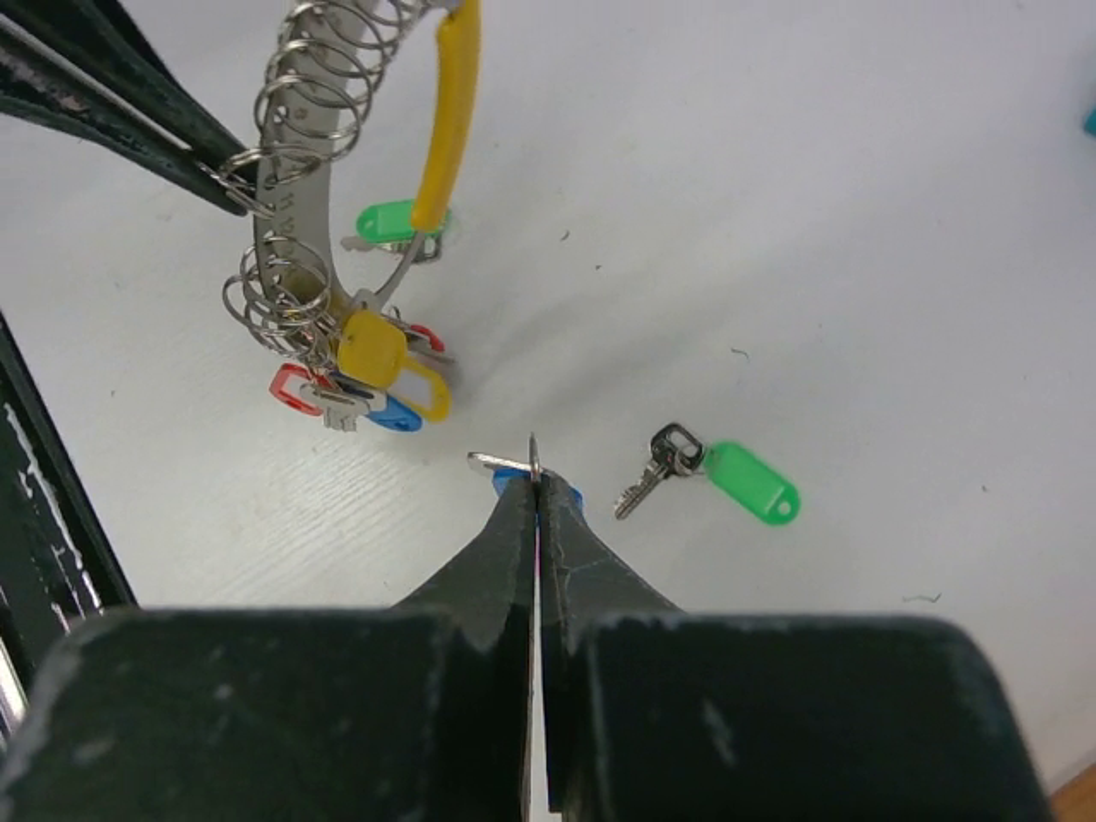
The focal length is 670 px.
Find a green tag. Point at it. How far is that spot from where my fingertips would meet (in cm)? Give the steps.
Where the fingertips would meet: at (539, 488), depth ≈ 14.9 cm
Green tag: at (737, 471), depth ≈ 30.6 cm
Ahead = object depth − fingertip depth = 30.6 − 14.9 = 15.7 cm
Right of the fingertips ≈ 8.8 cm
Down from the fingertips ≈ 1.0 cm
Distance = √(ahead² + right² + down²) = √(15.7² + 8.8² + 1.0²) = 18.0 cm
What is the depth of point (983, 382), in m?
0.31
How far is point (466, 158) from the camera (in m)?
0.35
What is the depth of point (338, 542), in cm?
31.2
